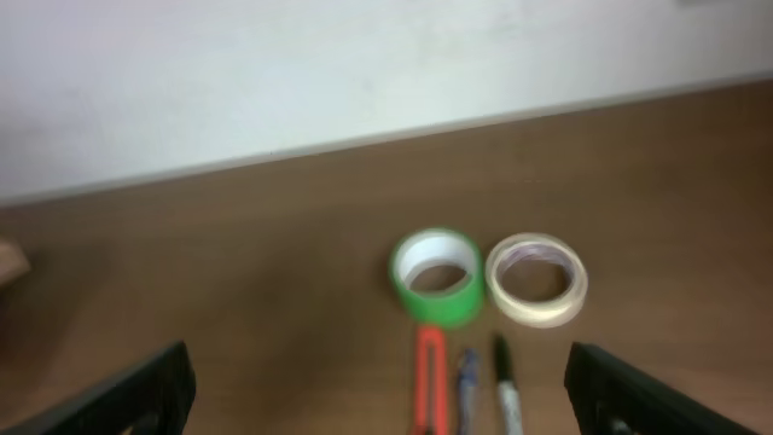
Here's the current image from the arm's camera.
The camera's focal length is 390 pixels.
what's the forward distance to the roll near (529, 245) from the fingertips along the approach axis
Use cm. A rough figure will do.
30 centimetres
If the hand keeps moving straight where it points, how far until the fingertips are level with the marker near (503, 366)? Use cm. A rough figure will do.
19 centimetres
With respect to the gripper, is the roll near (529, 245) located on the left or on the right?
Right
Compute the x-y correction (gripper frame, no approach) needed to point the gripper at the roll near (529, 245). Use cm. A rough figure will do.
Right by 16 centimetres, down by 13 centimetres
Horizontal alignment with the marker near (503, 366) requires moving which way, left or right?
Right
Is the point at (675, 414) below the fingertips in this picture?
Yes
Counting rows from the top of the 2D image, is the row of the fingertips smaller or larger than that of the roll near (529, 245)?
Larger
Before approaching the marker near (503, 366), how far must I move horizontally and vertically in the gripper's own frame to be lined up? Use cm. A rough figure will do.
Right by 11 centimetres, down by 20 centimetres
